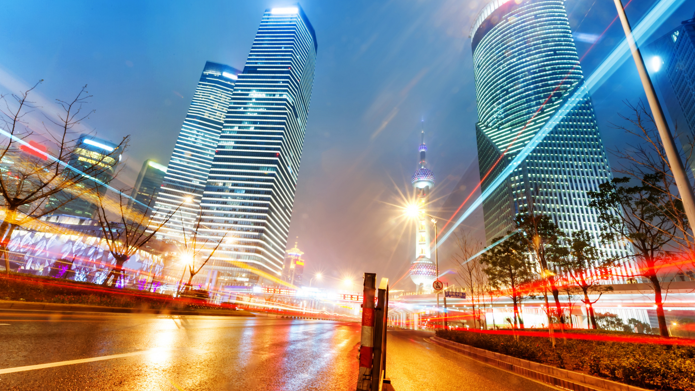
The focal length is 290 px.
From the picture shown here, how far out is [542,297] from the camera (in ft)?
168

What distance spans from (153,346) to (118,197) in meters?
25.8

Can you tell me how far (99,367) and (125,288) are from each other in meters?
21.5

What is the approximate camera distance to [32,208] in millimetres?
20310

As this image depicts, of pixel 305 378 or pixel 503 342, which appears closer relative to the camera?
pixel 305 378

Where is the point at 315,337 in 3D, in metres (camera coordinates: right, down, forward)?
(-1.61, 6.90, 14.00)

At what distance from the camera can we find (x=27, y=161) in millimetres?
14828

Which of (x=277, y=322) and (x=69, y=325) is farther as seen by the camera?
(x=277, y=322)

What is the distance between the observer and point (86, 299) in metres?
13.2

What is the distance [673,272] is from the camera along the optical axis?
31015mm

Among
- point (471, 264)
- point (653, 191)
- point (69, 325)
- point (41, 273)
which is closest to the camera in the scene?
point (69, 325)

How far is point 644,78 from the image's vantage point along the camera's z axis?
7456 mm

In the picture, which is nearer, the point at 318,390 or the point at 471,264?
the point at 318,390

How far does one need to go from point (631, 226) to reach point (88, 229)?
348ft

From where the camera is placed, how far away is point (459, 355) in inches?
557

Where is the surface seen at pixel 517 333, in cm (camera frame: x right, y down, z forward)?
(1034, 844, 1805)

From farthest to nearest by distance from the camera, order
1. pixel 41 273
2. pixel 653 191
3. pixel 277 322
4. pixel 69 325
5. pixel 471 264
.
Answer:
pixel 41 273 > pixel 471 264 > pixel 277 322 > pixel 653 191 > pixel 69 325

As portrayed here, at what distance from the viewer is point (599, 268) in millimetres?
21764

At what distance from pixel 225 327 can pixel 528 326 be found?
74033 mm

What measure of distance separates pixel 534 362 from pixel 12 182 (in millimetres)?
28231

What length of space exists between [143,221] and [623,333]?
43.6 m

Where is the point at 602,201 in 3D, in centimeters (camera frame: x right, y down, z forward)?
(1744, 40, 2052)

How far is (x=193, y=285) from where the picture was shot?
26113mm
